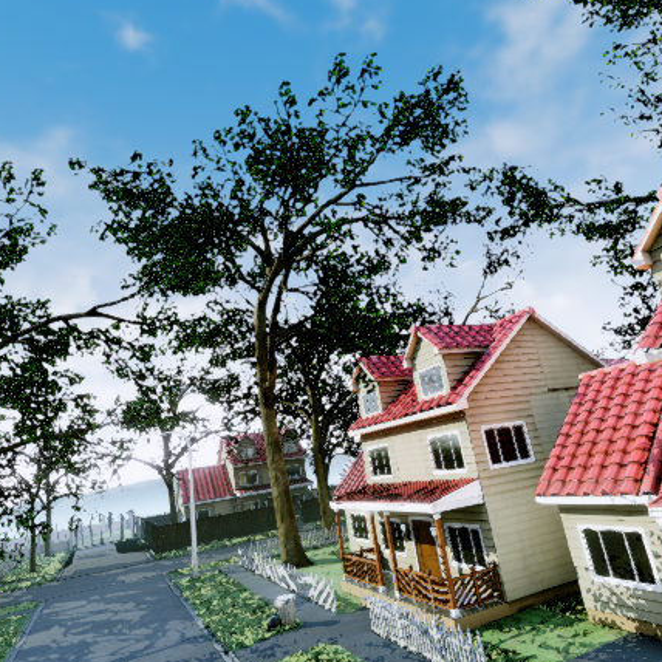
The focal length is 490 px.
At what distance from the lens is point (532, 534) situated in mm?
16800

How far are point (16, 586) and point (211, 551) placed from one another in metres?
14.0

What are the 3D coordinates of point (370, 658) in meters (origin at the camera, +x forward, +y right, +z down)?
(14.42, 1.08, 8.85)

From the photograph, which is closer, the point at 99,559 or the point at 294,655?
the point at 294,655

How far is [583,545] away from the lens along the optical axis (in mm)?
14202

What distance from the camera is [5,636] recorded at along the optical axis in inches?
913

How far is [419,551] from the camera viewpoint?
20.0 meters

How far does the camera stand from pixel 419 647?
14.0 metres

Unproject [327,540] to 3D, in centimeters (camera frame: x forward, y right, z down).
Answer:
(3473, -26, 1391)

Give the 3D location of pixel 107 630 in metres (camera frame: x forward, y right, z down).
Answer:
(22.03, -9.42, 12.48)

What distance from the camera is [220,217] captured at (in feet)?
101

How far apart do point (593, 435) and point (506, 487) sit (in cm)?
358

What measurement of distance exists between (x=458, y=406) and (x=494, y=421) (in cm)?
171

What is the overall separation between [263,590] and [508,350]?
52.9 feet

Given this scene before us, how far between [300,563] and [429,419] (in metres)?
14.1

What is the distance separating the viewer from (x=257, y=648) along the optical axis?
16811mm

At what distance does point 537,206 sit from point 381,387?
14.6 metres

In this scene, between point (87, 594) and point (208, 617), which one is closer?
point (208, 617)

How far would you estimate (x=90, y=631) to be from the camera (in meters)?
22.2

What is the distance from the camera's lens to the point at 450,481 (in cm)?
1753

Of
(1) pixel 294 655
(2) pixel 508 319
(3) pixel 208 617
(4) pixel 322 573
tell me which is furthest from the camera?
(4) pixel 322 573

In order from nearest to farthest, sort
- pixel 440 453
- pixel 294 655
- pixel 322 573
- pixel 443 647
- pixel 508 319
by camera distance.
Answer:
1. pixel 443 647
2. pixel 294 655
3. pixel 440 453
4. pixel 508 319
5. pixel 322 573

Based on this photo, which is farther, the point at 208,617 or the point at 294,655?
the point at 208,617
